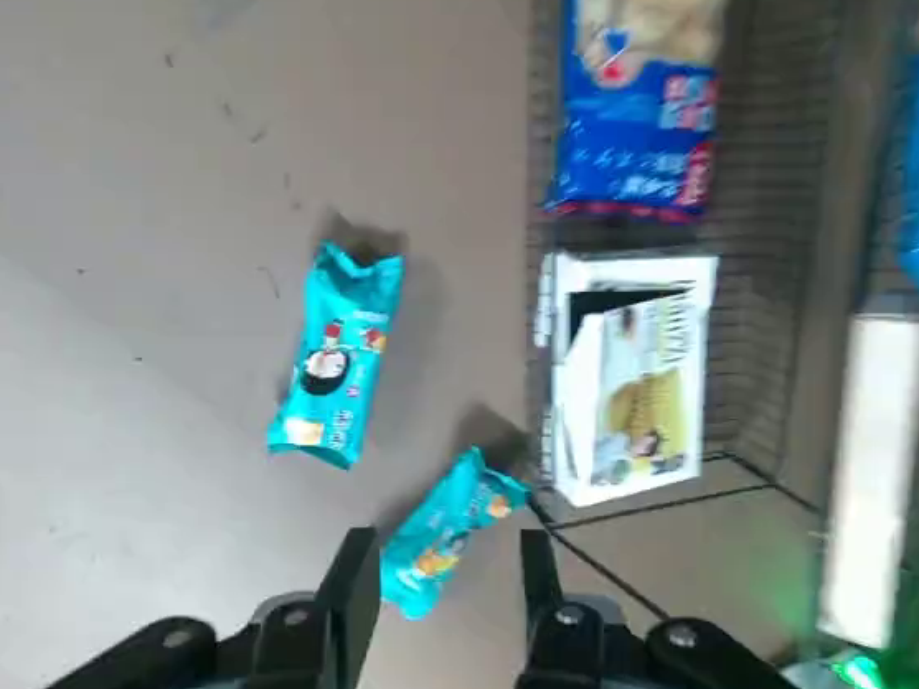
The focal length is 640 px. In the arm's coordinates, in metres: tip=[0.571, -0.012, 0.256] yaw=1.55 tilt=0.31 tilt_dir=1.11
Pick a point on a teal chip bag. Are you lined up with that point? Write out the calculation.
Teal chip bag: pixel (350, 299)
Spot straight below the gripper: (361, 339)
Offset right in the image ≈ -0.005 m
Offset up in the image ≈ 0.023 m
Image right, in the arm's axes = (cos(yaw), sin(yaw)) = (cos(1.55), sin(1.55)) = (0.021, 1.000)
Image up, in the arm's axes = (-sin(yaw), cos(yaw)) = (-1.000, 0.021)
Move = offset right × image right + offset up × image up = -0.005 × (0.021, 1.000) + 0.023 × (-1.000, 0.021) = (-0.023, -0.005) m
Target = tip + move = (0.571, -0.012) + (-0.023, -0.005) = (0.548, -0.017) m
Distance to move = √((-0.023)² + (-0.005)²) = 0.024 m
Lined up (within 0.02 m)? 0.024 ≥ 0.02, so no
